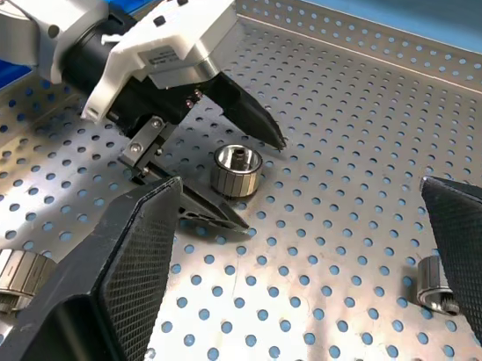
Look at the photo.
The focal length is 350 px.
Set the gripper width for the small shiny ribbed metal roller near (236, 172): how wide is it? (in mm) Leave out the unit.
32

